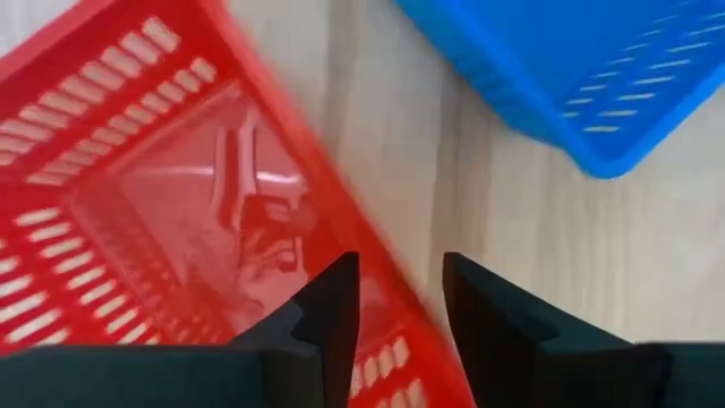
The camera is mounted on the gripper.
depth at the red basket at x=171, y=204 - 14.2 cm
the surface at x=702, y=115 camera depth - 15.6 cm
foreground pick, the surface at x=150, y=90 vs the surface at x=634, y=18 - the surface at x=150, y=90
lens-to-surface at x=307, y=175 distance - 14.5 cm
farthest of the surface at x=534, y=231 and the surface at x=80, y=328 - the surface at x=534, y=231
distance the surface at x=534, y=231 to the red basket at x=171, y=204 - 14.9 cm
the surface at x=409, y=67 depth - 14.8 cm
